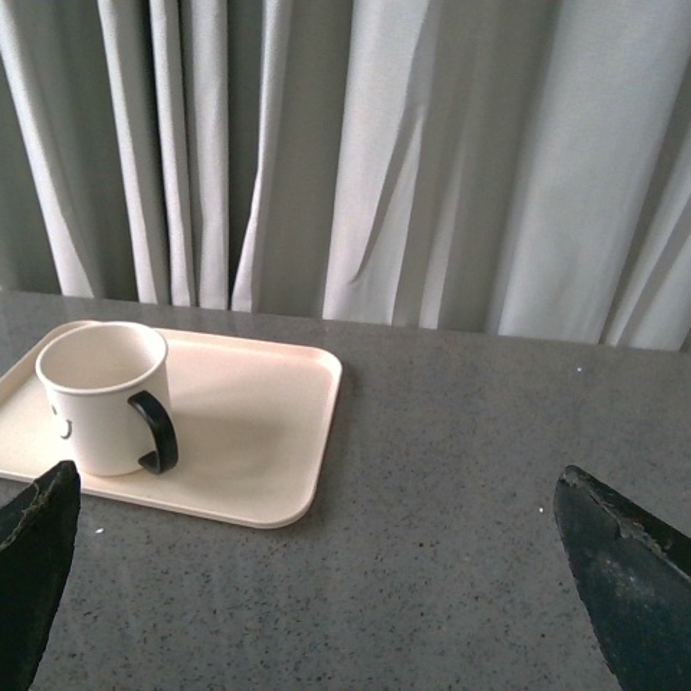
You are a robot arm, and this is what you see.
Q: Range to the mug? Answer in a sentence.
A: The camera sees the mug at a depth of 383 millimeters.
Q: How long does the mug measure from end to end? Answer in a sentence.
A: From one end to the other, the mug is roughly 119 millimeters.
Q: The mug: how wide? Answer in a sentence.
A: Side to side, the width of the mug is about 80 millimeters.
